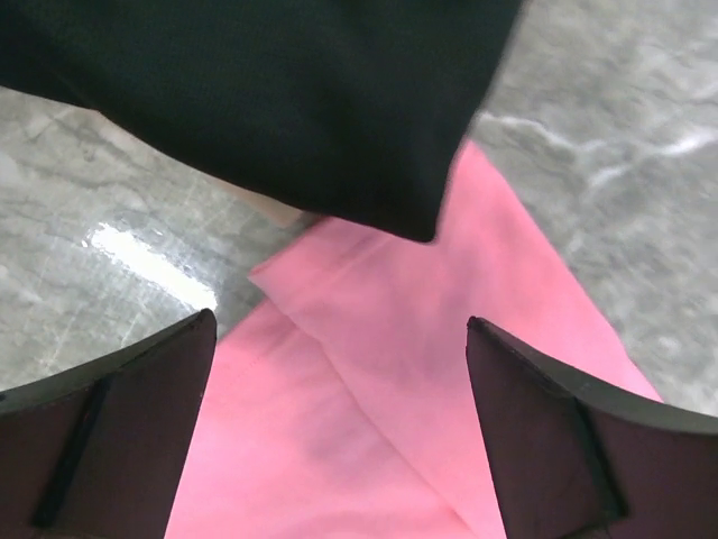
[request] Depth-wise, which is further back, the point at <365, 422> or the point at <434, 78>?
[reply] the point at <365, 422>
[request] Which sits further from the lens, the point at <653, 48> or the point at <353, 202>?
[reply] the point at <653, 48>
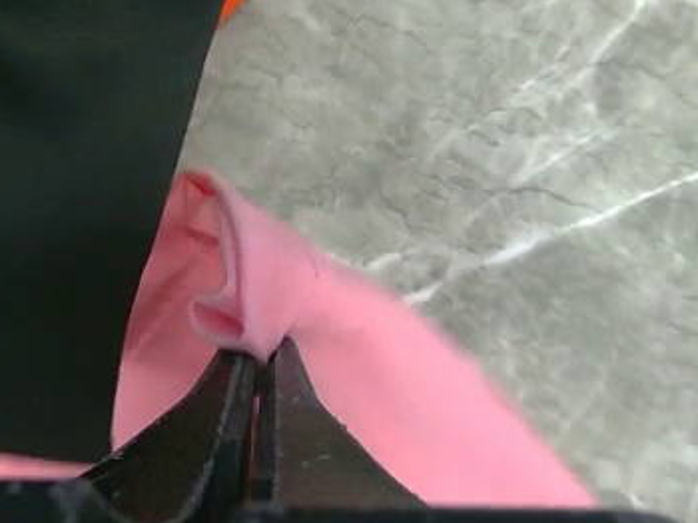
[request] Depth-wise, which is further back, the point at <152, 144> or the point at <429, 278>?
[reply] the point at <429, 278>
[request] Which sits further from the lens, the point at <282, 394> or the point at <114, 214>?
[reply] the point at <114, 214>
